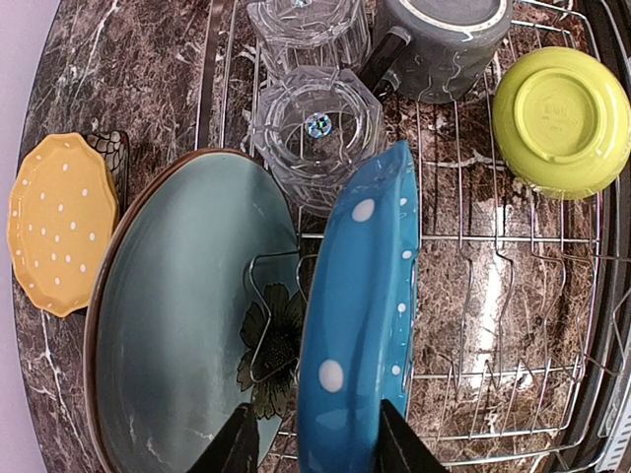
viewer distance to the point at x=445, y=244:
25.8 cm
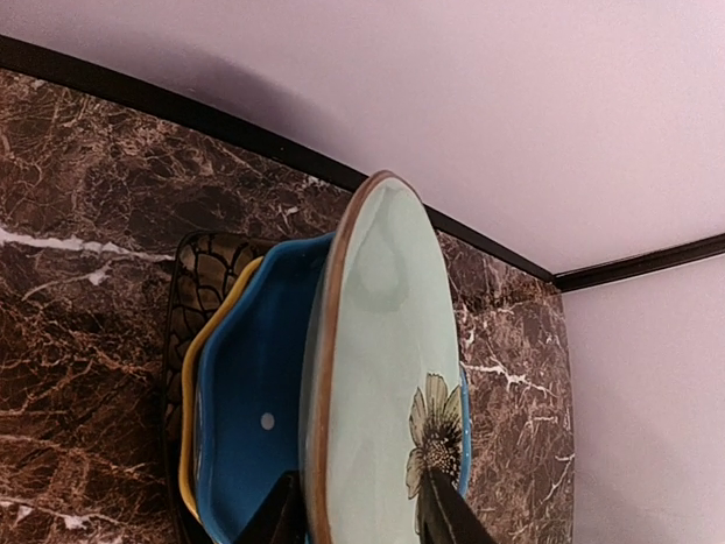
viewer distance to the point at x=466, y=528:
6.3 cm
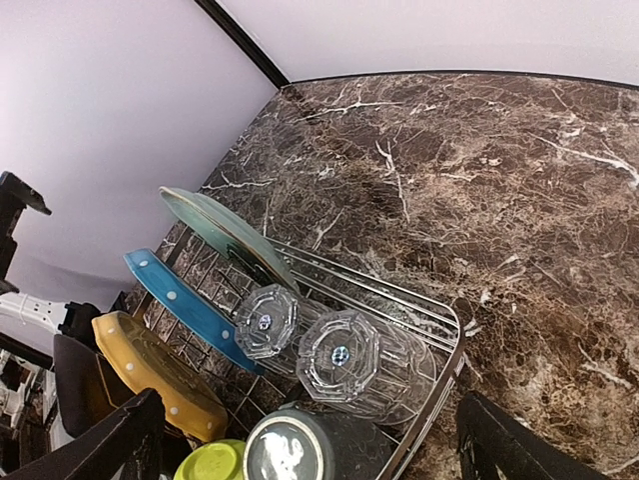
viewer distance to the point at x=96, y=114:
64.8 cm
